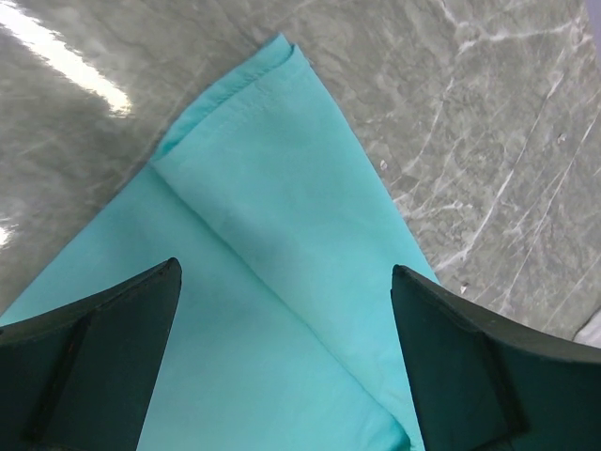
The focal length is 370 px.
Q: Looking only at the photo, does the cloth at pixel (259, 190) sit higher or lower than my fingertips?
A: Higher
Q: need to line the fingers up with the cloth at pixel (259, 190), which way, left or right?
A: Left!
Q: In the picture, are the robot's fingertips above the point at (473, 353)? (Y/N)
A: Y
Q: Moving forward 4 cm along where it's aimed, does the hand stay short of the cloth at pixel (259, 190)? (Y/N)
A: Y
